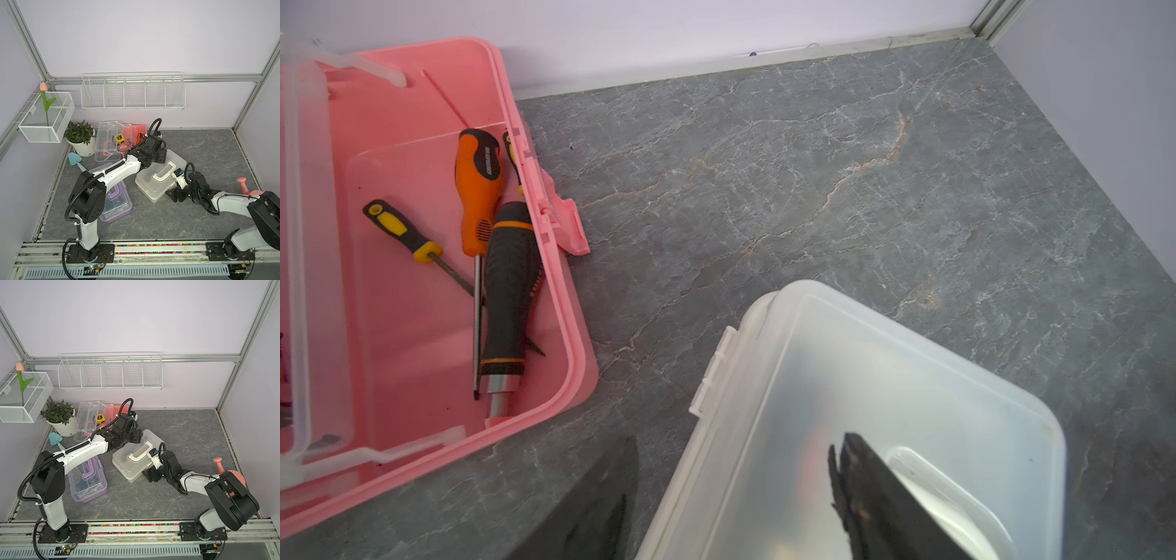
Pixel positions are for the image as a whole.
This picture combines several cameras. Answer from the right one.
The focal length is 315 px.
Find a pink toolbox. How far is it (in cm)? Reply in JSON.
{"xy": [425, 315], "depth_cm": 23.2}
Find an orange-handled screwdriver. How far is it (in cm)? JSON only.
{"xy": [478, 183], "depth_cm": 24.5}
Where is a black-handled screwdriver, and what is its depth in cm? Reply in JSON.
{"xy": [508, 291], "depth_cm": 21.9}
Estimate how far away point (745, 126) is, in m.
0.34
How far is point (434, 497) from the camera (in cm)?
19.9
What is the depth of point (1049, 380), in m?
0.29
